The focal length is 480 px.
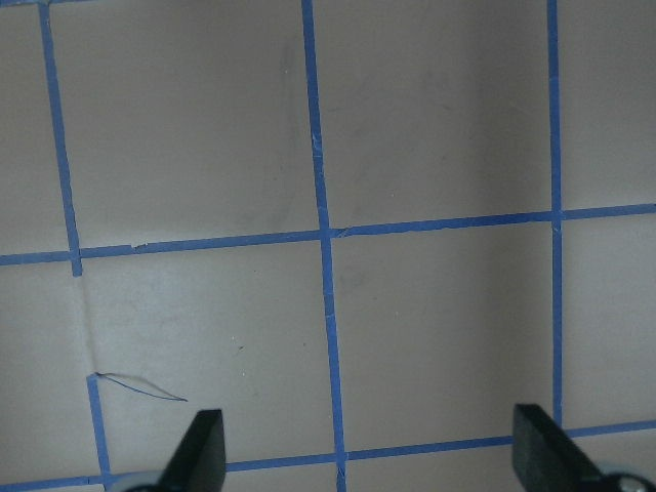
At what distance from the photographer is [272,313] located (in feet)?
1.596

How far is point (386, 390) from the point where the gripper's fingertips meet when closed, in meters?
0.360

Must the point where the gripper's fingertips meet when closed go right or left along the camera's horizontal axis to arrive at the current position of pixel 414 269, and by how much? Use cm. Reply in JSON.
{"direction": "right", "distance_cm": 7.5}

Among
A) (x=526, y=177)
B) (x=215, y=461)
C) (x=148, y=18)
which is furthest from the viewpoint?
(x=526, y=177)

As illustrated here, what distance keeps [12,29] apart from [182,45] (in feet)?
0.514

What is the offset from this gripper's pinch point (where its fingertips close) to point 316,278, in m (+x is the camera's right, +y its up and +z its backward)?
(-0.026, 0.025, -0.324)

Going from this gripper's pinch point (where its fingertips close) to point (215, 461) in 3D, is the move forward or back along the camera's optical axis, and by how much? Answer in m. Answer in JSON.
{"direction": "back", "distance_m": 0.025}

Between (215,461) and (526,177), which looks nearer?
(215,461)

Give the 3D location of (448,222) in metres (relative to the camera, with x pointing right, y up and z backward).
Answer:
(0.120, 0.024, -0.484)

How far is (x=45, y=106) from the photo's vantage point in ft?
1.471

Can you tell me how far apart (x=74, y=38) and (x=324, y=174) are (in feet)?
0.868

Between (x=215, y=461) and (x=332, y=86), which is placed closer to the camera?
(x=215, y=461)

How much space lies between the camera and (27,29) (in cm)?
43.8

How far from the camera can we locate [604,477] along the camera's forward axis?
109mm

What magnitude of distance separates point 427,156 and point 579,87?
0.544ft

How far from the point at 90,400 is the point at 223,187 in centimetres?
25.9

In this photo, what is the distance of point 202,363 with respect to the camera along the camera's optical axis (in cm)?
49.0

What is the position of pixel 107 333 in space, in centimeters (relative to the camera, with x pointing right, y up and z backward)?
(-22.5, -8.8, -48.0)

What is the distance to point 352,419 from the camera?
0.506 meters

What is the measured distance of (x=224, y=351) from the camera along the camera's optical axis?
489 millimetres

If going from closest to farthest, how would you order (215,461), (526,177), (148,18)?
(215,461) → (148,18) → (526,177)

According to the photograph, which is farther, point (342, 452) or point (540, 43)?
point (342, 452)

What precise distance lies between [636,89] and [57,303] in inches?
24.29

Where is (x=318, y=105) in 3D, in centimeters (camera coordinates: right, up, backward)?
(-1.1, 13.7, -46.2)

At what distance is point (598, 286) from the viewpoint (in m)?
0.502

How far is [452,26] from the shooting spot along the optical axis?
1.505ft

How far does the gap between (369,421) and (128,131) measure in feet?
1.252
